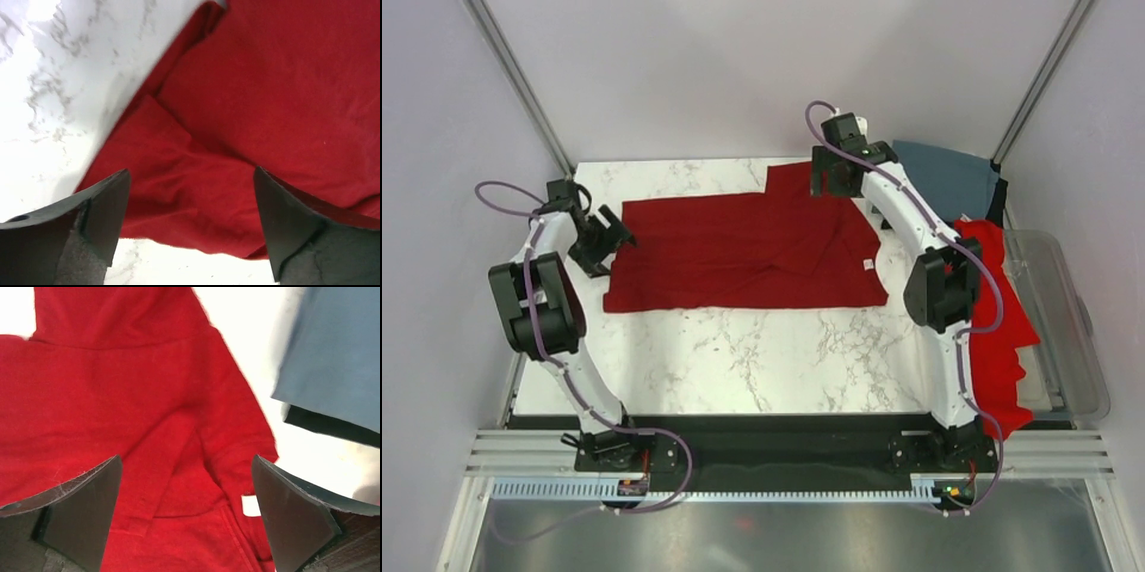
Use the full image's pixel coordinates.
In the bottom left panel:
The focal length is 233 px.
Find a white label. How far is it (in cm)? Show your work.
Location: (250, 505)
Opposite edges: (249, 495), (252, 517)
Size in pixels = sqrt((252 - 249)**2 + (517 - 495)**2) = 22 px
Actual size ~ 2.9 cm
Distance from the camera = focal length * actual size / size in pixels = 233 * 2.9 / 22 = 30.7 cm
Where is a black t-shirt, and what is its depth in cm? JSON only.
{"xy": [333, 427], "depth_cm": 26.2}
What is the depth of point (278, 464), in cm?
29.8
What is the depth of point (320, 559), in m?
0.072
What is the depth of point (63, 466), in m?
0.288
